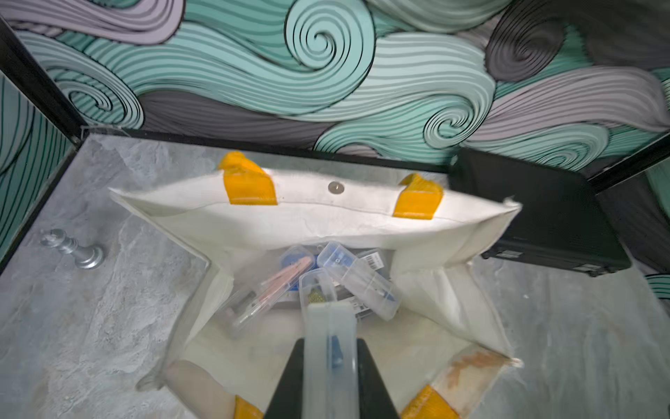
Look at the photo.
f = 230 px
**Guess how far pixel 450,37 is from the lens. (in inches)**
13.7 inches.

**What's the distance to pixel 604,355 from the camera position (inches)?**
15.7 inches.

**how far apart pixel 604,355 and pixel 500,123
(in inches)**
16.7 inches.

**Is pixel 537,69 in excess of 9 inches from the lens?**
Yes.

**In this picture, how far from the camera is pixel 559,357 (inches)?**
15.1 inches.

